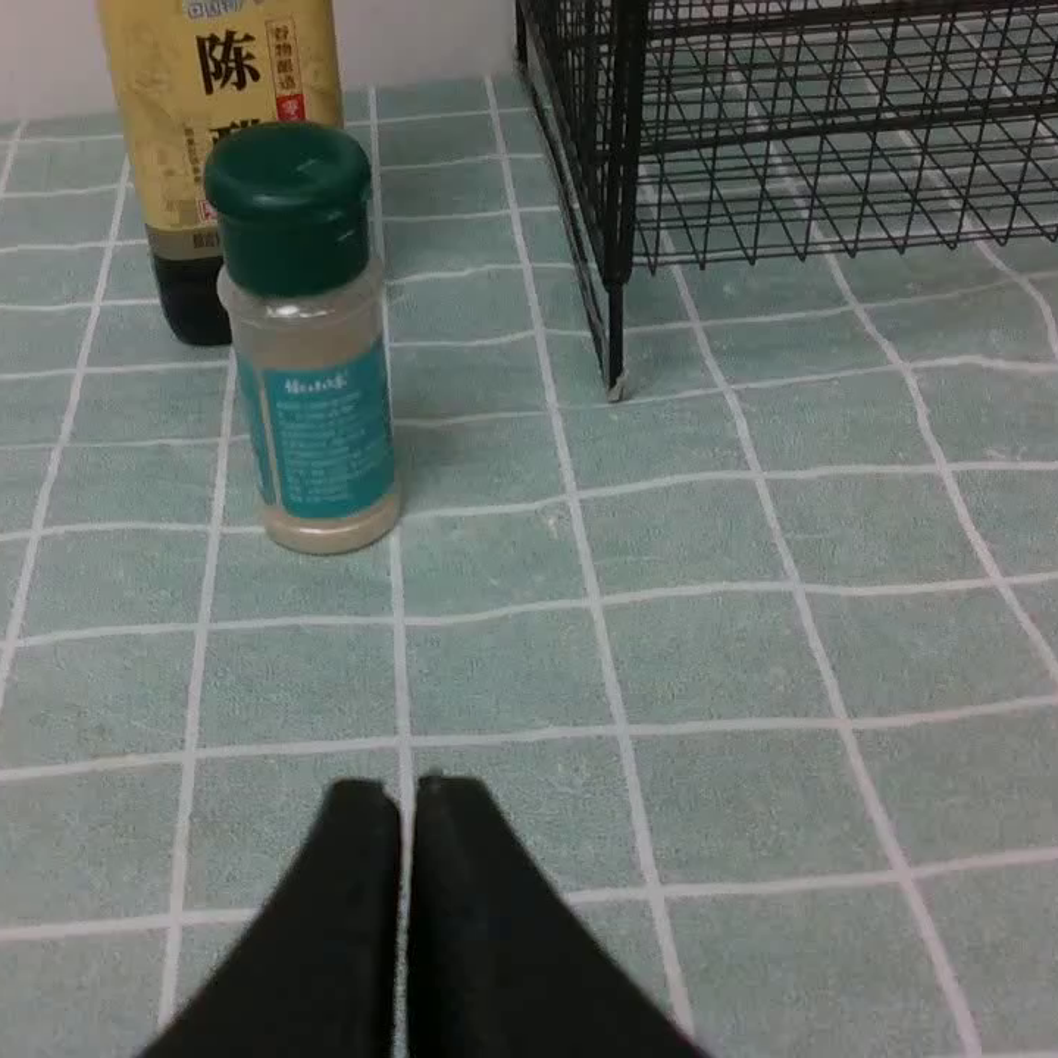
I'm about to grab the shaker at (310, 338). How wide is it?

1.4 in.

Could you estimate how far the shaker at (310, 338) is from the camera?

11.8 in.

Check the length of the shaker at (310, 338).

4.2 in.

